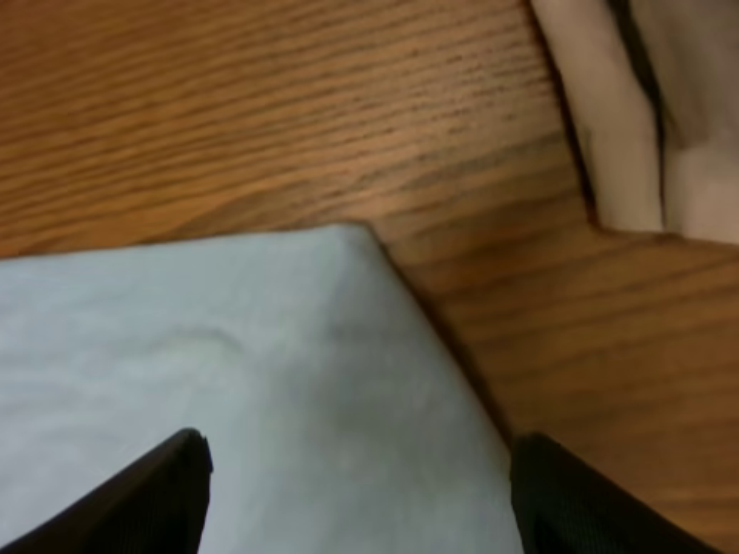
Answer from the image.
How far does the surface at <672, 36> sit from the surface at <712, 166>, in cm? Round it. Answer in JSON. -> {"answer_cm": 3}
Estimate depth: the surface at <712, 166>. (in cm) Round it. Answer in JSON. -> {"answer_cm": 13}
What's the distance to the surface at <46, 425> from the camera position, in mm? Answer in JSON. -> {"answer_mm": 193}
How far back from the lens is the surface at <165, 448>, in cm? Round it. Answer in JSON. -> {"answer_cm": 8}
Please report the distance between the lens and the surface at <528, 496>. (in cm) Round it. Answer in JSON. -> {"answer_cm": 9}
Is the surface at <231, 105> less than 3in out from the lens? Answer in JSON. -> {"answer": false}
